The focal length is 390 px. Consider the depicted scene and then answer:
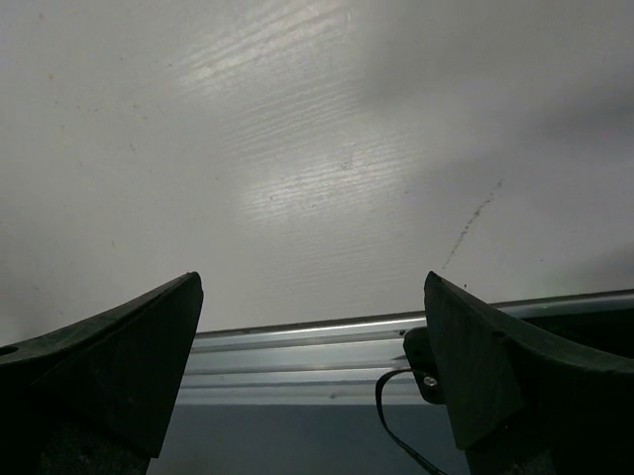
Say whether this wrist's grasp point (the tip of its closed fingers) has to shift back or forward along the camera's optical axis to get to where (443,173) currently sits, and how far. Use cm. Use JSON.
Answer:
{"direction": "forward", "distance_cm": 8.3}

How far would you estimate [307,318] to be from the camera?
0.324 meters

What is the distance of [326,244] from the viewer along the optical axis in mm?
284

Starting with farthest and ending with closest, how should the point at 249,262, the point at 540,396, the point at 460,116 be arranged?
the point at 249,262 > the point at 460,116 > the point at 540,396

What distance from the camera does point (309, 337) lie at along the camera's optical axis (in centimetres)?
33.4

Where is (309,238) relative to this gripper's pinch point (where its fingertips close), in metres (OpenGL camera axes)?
(-0.006, 0.016, -0.136)

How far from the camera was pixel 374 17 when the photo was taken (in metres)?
0.204

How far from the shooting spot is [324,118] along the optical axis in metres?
0.239

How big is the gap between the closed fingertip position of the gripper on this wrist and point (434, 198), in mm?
125

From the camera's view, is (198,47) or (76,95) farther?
(76,95)

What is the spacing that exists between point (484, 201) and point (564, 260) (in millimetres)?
61

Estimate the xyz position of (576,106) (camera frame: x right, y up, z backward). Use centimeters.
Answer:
(12.7, 6.5, -19.5)

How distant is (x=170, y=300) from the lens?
122 mm

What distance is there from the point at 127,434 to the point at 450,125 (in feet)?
0.669

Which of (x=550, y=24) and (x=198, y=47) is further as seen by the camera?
(x=198, y=47)

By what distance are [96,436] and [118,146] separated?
270 millimetres

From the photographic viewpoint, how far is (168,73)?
258 millimetres

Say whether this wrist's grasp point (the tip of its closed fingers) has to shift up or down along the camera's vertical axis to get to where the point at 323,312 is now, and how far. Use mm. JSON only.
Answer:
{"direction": "down", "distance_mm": 44}

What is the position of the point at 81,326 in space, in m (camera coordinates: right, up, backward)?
(-0.059, -0.022, -0.093)

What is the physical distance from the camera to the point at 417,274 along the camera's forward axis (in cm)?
27.1

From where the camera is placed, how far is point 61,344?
80mm

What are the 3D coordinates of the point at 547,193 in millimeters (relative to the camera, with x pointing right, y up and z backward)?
(126, 24, -219)

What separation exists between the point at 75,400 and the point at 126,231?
0.300 meters

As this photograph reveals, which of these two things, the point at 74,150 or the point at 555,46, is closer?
the point at 555,46

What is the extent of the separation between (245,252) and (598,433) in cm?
27.6

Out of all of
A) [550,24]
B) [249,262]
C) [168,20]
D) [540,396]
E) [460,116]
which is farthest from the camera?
[249,262]

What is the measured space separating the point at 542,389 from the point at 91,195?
36.7cm
